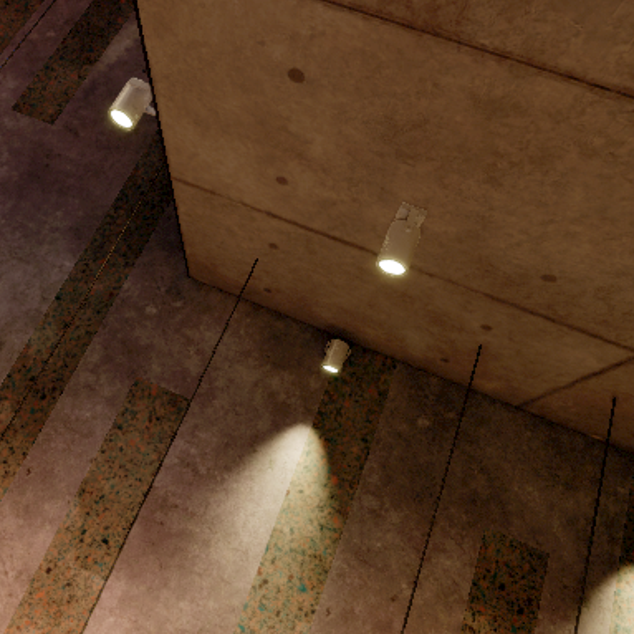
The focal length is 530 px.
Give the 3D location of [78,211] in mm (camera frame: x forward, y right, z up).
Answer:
(4771, -2281, 1007)

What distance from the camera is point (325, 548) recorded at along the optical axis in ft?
13.3

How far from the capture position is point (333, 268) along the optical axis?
3.64 metres

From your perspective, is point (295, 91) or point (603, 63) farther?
point (295, 91)

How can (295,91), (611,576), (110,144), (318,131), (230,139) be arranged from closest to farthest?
(295,91) → (318,131) → (230,139) → (611,576) → (110,144)

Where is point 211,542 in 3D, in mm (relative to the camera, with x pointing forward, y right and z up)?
(3942, -821, -1702)

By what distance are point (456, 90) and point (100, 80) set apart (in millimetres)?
4629

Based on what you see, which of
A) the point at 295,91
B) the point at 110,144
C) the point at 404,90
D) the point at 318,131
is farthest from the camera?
the point at 110,144

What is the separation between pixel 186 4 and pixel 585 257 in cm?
214

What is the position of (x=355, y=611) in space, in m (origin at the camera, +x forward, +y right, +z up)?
(3.94, 0.25, -2.14)

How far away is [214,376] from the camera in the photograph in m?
4.40

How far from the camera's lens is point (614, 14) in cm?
170

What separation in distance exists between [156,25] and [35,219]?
314cm

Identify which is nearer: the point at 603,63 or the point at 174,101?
the point at 603,63

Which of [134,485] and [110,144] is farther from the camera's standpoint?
[110,144]

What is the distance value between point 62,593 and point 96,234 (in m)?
2.99

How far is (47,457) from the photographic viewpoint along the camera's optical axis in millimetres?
3961

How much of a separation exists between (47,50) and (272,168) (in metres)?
4.25

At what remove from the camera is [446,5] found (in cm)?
181

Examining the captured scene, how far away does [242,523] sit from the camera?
402 centimetres

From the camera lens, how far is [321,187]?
289 cm

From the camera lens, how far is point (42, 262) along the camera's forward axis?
14.9 ft

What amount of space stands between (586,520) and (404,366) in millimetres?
1780
